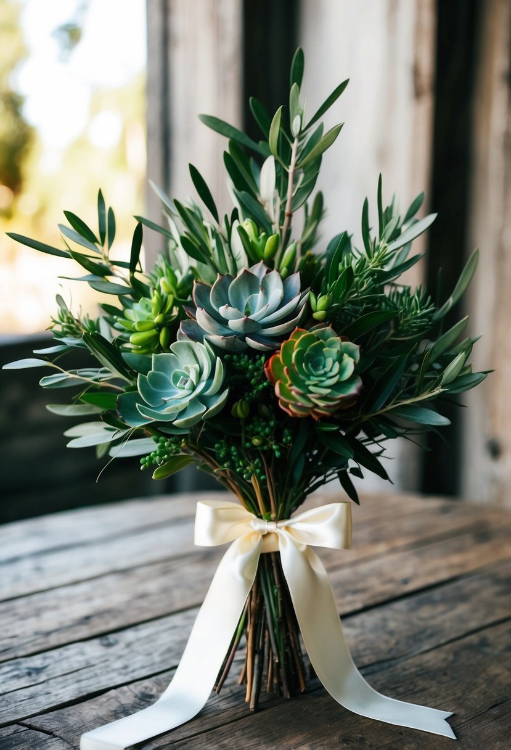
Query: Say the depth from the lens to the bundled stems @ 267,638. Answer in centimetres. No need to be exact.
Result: The depth is 88 cm.
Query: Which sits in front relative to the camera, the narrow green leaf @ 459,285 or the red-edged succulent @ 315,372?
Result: The red-edged succulent is the nearer one.
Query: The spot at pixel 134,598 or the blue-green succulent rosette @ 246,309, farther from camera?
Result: The spot at pixel 134,598 is the farther one.
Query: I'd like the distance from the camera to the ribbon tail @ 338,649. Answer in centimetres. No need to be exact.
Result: 87 cm, roughly.
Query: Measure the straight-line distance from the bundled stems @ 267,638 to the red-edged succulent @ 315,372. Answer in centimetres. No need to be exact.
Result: Around 26 cm.
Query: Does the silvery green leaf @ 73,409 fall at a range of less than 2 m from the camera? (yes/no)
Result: yes
